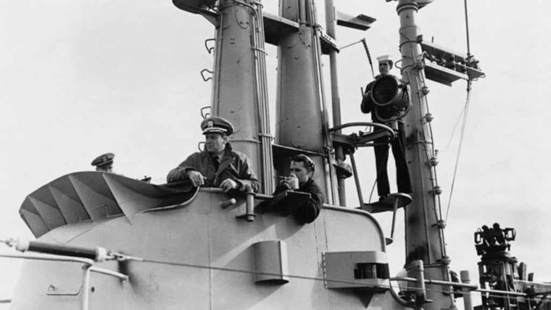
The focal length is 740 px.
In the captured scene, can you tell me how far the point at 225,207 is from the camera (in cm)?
820

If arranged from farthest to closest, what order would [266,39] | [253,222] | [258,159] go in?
[266,39] → [258,159] → [253,222]

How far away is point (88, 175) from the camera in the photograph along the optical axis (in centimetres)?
802

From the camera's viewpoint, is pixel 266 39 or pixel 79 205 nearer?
pixel 79 205

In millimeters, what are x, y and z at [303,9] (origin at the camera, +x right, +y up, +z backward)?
(506, 2606, -13242)

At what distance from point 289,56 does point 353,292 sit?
5214mm

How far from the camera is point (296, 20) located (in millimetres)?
13109

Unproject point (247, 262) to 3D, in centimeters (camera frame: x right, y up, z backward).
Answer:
(-32, -120, -828)

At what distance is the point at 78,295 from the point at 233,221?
1843mm

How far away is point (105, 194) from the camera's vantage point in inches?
320

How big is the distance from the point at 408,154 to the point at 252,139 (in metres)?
8.19

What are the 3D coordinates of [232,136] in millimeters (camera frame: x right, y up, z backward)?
(-625, 271, -10812)

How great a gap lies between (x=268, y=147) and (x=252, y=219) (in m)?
3.00

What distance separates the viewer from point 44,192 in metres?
8.61

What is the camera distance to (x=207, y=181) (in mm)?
8547

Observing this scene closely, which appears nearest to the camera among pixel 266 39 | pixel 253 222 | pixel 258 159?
pixel 253 222

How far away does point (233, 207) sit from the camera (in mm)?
8289

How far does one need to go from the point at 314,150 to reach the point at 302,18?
8.47 feet

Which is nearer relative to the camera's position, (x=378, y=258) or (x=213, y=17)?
(x=378, y=258)

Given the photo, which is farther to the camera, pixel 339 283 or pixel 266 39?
pixel 266 39

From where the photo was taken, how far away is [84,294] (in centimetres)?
644

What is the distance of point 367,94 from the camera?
564 inches

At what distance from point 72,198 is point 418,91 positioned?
11.9 m
